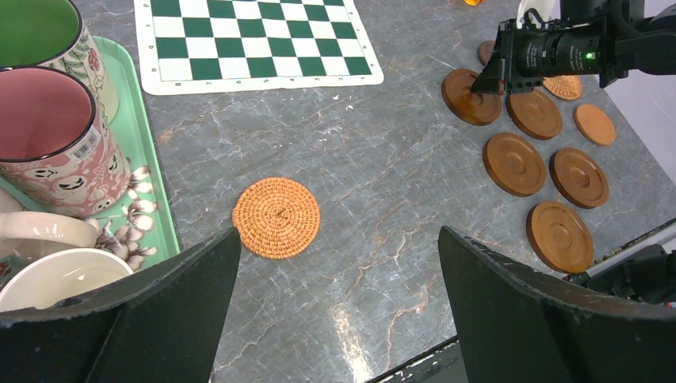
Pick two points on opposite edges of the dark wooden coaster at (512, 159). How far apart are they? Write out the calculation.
Actual size: about 10.9 cm
Opposite edges: (489, 139), (539, 189)
Size in the image = sqrt((539 - 489)^2 + (189 - 139)^2) = 71 px
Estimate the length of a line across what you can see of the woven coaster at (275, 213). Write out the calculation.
Actual size: about 9.5 cm
Opposite edges: (261, 181), (293, 254)
Size in the image = sqrt((293 - 261)^2 + (254 - 181)^2) = 80 px
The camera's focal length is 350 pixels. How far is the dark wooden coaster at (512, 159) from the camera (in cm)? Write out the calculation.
Distance = focal length * actual size / size in the image = 350 * 10.9 / 71 = 53.7 cm
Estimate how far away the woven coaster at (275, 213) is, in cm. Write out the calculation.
Distance = focal length * actual size / size in the image = 350 * 9.5 / 80 = 41.6 cm
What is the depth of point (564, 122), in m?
0.631
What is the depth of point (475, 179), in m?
0.510
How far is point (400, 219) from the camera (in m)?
0.447
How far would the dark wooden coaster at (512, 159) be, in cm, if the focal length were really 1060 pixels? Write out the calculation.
Distance = focal length * actual size / size in the image = 1060 * 10.9 / 71 = 162.7 cm
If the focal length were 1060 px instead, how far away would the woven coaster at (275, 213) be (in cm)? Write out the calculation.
Distance = focal length * actual size / size in the image = 1060 * 9.5 / 80 = 125.9 cm
